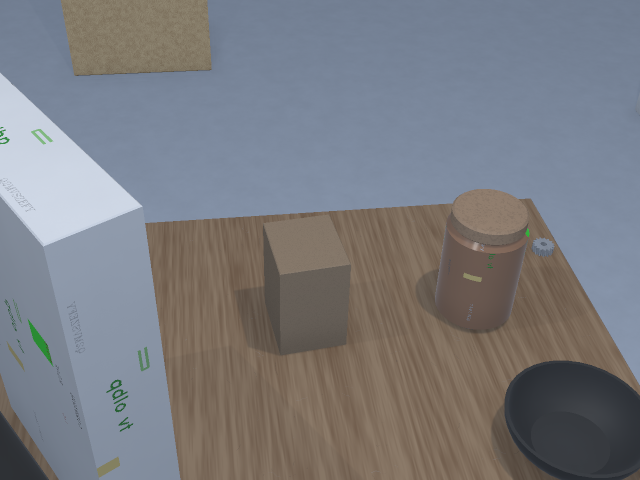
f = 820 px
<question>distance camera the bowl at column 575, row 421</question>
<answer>686 mm</answer>
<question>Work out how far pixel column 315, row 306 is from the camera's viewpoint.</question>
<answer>714 mm</answer>
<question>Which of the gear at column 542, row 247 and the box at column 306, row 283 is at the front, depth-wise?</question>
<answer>The box</answer>
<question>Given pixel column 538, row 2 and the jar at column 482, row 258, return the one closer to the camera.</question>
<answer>The jar at column 482, row 258</answer>
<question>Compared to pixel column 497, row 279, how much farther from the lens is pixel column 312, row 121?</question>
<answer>1842 mm</answer>
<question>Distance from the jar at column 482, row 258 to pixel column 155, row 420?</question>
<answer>334 mm</answer>
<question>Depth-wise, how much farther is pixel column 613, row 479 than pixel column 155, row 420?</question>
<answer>99 mm</answer>
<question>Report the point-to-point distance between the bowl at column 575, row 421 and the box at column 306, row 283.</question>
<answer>254 mm</answer>
